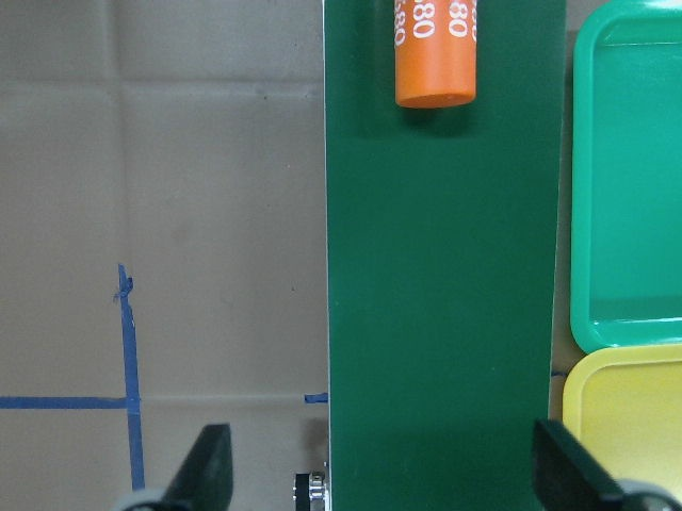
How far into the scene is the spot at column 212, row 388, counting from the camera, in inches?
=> 15.5 inches
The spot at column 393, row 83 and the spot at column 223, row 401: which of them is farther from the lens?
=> the spot at column 223, row 401
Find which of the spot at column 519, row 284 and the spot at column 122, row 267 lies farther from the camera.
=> the spot at column 122, row 267
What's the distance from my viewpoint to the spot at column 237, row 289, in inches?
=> 15.1 inches
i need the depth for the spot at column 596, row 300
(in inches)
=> 15.5 inches
